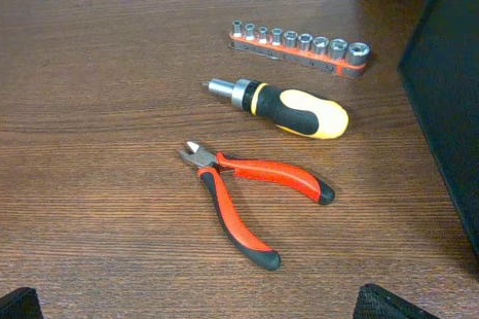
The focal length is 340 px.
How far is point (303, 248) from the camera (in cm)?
20.4
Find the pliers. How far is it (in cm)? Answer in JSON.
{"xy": [280, 173], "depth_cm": 22.1}
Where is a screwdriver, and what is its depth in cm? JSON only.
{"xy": [303, 113], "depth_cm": 22.6}
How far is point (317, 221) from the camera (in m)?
0.212
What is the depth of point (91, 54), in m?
0.334
